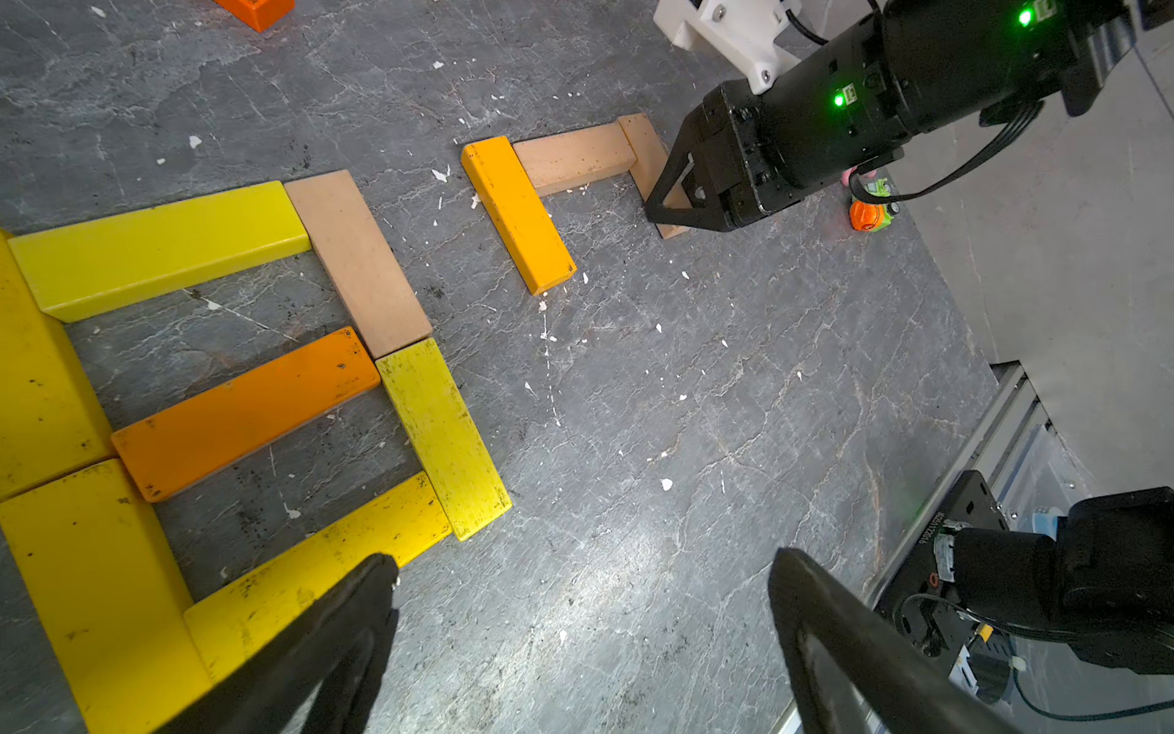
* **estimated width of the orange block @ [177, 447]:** 3 cm
